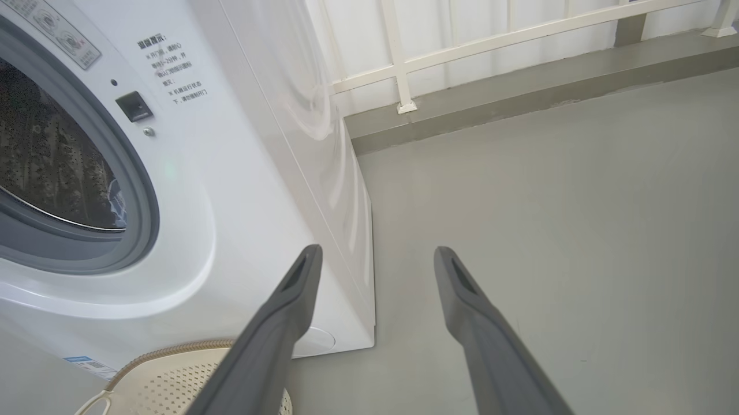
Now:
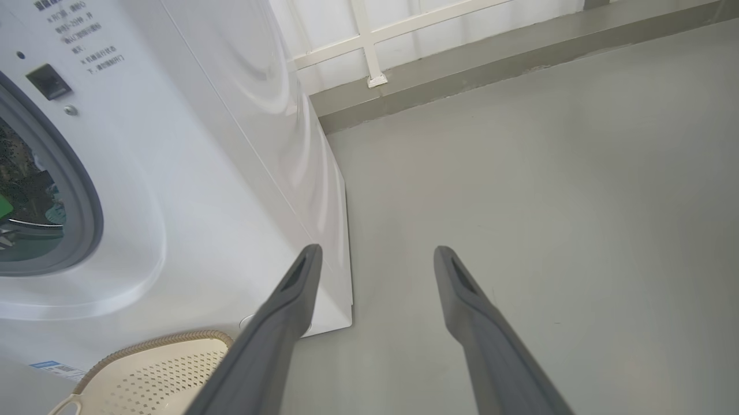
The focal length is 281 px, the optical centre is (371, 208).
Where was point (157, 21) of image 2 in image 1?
[236, 60]
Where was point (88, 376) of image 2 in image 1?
[119, 374]
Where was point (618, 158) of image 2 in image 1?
[649, 197]
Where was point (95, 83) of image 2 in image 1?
[177, 111]
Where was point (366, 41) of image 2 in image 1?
[399, 71]
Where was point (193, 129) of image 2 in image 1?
[256, 155]
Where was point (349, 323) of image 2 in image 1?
[371, 343]
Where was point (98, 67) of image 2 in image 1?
[183, 98]
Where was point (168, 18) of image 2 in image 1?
[244, 58]
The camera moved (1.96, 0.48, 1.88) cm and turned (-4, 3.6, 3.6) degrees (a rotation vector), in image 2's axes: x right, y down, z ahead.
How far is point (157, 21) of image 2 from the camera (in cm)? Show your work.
Match in image 1: (236, 60)
Lens distortion: too large to triangulate
Depth ≈ 18.2 cm
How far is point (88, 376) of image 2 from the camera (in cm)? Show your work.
Match in image 1: (119, 374)
Lens distortion: too large to triangulate
Depth ≈ 38.4 cm
